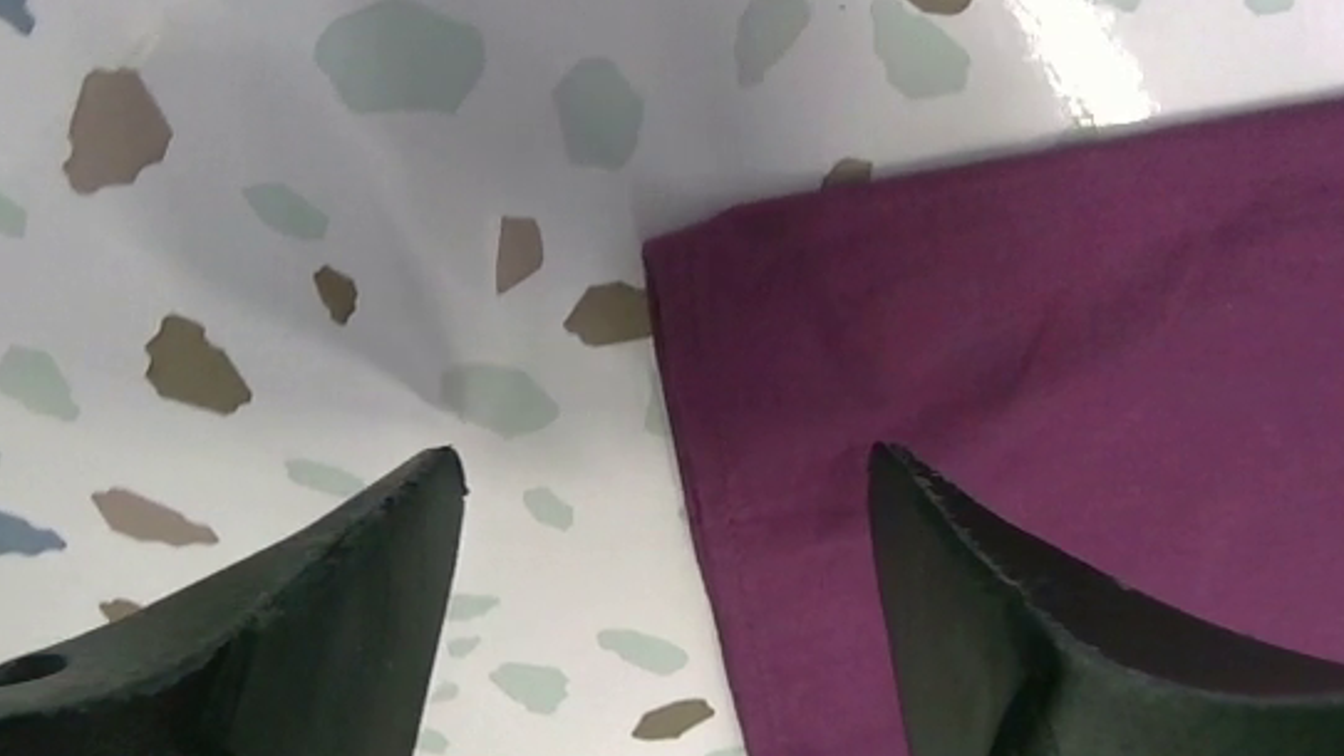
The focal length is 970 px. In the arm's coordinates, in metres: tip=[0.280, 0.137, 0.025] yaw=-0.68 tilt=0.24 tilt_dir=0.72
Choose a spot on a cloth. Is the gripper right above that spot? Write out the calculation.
Cloth: pixel (1196, 348)
Spot straight below the gripper: (666, 416)
Error right in the picture ≈ 0.086 m
Error up in the picture ≈ 0.011 m
Picture right, in the arm's axes = (cos(yaw), sin(yaw)) = (cos(-0.68), sin(-0.68)) = (0.778, -0.629)
Picture up, in the arm's axes = (-sin(yaw), cos(yaw)) = (0.629, 0.778)
Move = error right × picture right + error up × picture up = 0.086 × (0.778, -0.629) + 0.011 × (0.629, 0.778) = (0.074, -0.046) m
Goal = tip + move = (0.280, 0.137) + (0.074, -0.046) = (0.354, 0.091) m
Length of the move = √(0.074² + (-0.046)²) = 0.087 m
Lined up (within 0.02 m)? 0.087 ≥ 0.02, so no
